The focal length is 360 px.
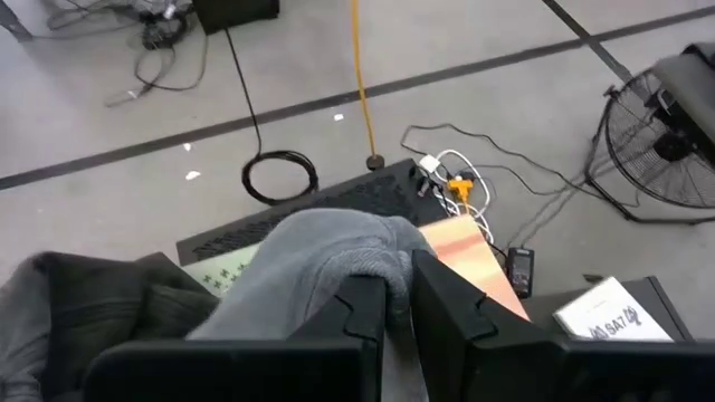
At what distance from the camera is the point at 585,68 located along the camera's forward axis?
6.409ft

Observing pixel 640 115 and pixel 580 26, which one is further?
pixel 580 26

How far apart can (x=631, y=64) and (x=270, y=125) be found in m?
1.993

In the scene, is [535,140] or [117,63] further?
[117,63]

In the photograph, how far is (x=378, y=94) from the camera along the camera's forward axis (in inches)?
72.84

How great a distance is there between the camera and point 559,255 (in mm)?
1385

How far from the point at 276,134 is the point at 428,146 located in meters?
0.728

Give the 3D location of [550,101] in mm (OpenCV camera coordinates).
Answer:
(973, -524, 1821)

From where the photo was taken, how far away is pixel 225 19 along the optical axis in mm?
2108

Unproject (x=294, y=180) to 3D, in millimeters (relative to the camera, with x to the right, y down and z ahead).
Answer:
(-285, -104, 1590)

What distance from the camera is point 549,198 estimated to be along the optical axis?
4.979 ft

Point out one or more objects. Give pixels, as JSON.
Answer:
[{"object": "soft grey hat", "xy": [324, 268]}]

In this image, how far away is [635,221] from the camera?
1455mm

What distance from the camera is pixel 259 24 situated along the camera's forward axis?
2169mm

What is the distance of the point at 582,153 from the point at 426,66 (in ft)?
2.948

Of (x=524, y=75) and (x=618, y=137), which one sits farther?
(x=524, y=75)

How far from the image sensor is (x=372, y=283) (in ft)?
0.266

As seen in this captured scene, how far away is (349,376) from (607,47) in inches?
103.41
